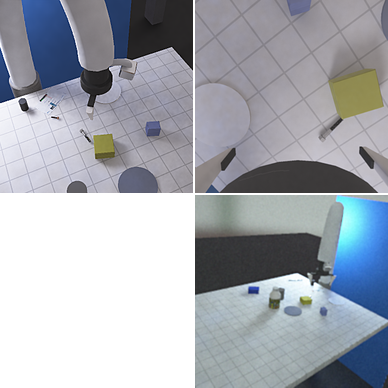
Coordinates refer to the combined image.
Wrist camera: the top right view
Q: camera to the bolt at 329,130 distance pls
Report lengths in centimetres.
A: 21.2 cm
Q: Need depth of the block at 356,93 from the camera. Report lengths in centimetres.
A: 18.0 cm
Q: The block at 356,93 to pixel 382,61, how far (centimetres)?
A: 6.3 cm
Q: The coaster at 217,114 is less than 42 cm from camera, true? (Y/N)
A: Y
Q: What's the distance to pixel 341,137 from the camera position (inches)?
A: 8.7 in
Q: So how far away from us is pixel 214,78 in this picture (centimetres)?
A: 21.2 cm
